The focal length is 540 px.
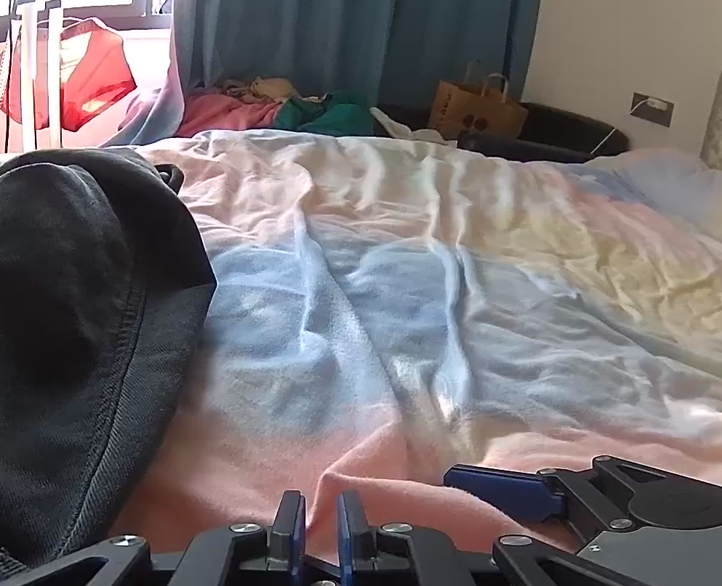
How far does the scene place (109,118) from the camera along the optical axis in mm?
1298

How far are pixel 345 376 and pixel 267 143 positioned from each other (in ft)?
1.649

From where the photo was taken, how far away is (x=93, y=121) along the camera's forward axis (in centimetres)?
127.7

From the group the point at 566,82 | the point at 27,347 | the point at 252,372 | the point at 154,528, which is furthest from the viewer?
the point at 566,82

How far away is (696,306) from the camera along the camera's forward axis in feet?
1.762

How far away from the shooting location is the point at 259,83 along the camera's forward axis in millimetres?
1569

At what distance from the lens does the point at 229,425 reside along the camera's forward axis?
8.65 inches

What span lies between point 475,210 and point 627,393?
37.0cm

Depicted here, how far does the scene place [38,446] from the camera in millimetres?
161

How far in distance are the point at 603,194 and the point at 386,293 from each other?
67.8cm

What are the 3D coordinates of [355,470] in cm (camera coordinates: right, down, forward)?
(-0.2, 6.7, 19.8)

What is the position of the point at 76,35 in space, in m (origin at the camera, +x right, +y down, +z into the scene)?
(-0.703, -0.694, 1.151)

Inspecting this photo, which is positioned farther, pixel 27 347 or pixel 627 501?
pixel 27 347

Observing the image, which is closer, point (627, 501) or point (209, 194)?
point (627, 501)

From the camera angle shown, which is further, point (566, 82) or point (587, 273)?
point (566, 82)

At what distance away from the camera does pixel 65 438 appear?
0.562 ft

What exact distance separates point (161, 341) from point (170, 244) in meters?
0.105

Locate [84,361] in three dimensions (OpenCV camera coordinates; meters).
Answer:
(-0.121, 0.027, 0.216)

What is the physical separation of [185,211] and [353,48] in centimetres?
162.8

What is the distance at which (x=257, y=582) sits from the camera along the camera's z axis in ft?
0.285

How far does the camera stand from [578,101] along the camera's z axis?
1.843m

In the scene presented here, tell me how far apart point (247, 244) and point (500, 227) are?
1.072ft

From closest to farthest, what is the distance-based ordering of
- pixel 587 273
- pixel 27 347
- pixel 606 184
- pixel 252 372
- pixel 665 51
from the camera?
pixel 27 347
pixel 252 372
pixel 587 273
pixel 606 184
pixel 665 51
